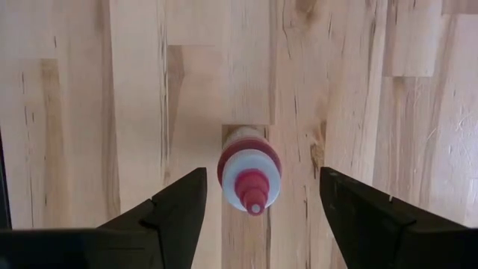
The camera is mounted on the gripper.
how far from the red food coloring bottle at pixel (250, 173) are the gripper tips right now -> That's about 0.010 meters.
